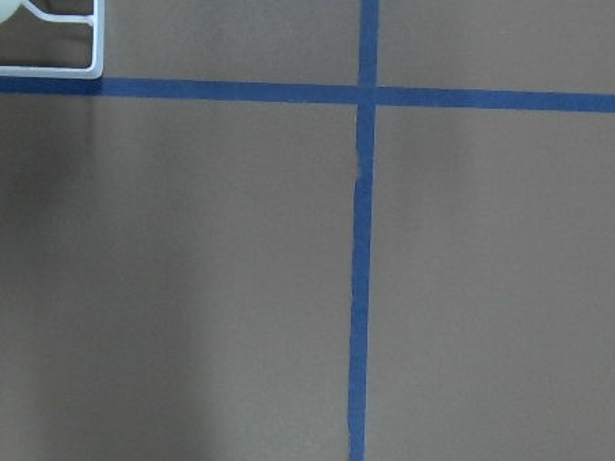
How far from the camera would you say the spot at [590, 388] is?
Approx. 350 mm

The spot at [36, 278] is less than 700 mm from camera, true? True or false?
True

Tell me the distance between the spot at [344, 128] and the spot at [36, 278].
Approx. 183 mm

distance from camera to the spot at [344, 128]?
Approx. 345 mm

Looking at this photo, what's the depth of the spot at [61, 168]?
Approx. 338 mm

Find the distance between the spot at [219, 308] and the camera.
Approx. 341 mm

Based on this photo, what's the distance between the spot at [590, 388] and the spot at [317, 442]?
Approx. 155 mm

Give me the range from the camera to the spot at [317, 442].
Approx. 343 mm

